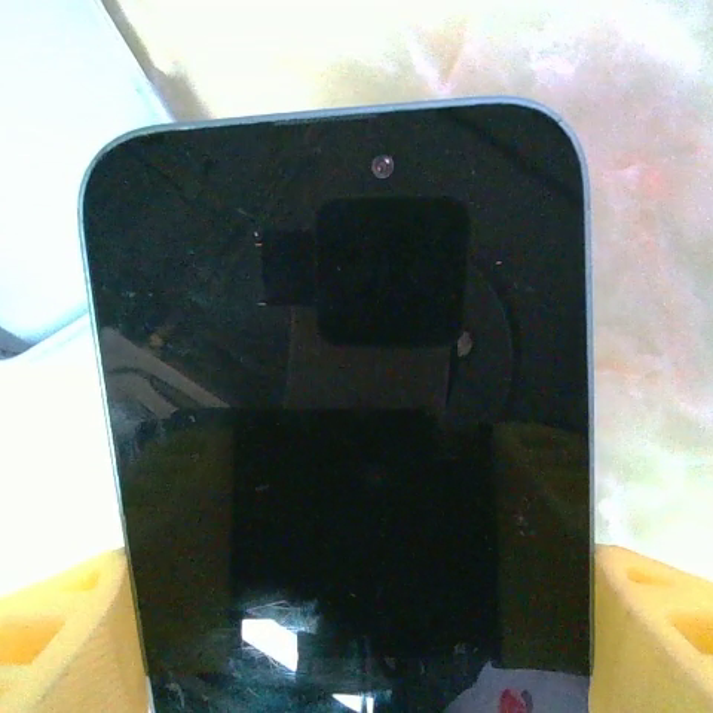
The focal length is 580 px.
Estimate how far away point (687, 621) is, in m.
0.069
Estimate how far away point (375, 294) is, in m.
0.080
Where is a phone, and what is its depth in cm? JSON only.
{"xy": [339, 297], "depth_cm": 8.0}
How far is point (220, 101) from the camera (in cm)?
14.4
